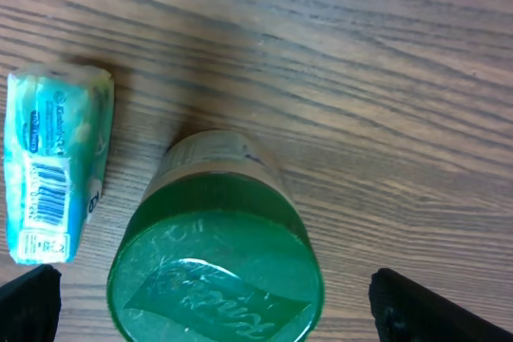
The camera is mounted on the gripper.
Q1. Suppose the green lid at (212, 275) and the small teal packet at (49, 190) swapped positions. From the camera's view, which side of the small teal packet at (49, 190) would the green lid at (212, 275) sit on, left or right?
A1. left

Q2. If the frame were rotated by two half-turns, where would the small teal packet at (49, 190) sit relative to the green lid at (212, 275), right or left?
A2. left

